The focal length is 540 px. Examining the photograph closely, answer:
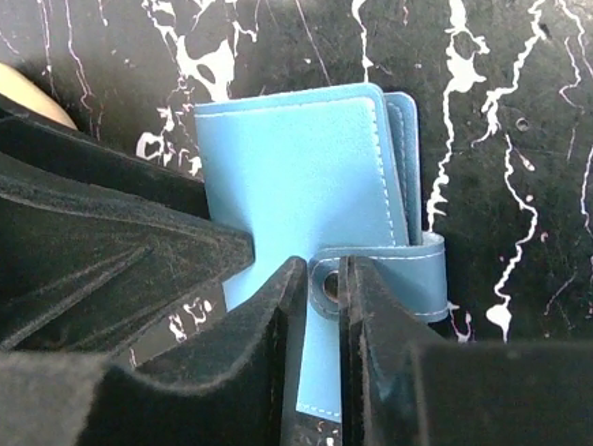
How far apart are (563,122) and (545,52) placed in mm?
17

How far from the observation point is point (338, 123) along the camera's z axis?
5.56 inches

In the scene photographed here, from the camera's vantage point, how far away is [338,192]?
0.487ft

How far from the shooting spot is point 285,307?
103mm

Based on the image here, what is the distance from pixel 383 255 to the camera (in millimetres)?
145

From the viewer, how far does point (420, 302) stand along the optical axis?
144 millimetres

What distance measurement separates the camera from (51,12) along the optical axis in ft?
0.768

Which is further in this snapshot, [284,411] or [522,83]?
[522,83]

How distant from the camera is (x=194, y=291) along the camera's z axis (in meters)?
0.167

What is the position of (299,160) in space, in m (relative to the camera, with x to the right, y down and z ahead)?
(0.001, -0.018, 0.154)

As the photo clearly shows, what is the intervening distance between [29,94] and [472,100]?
188mm

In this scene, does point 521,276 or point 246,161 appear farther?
point 246,161

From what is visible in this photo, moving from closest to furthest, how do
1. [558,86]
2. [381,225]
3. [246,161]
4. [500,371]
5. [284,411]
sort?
[500,371] < [284,411] < [558,86] < [381,225] < [246,161]

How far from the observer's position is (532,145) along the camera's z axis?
5.15 inches

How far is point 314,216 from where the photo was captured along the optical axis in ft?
0.514

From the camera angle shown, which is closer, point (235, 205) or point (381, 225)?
point (381, 225)

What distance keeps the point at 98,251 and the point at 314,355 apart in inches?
2.82

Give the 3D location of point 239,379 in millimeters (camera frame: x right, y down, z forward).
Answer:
(-6, 18, 63)

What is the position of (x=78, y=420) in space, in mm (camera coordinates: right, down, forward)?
(-12, 11, 32)

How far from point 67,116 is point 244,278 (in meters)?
0.118

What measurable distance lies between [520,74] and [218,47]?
0.335ft

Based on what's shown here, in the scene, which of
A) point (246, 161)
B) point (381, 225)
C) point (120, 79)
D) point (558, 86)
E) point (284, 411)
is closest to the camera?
point (284, 411)

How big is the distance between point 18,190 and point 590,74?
13.1 cm
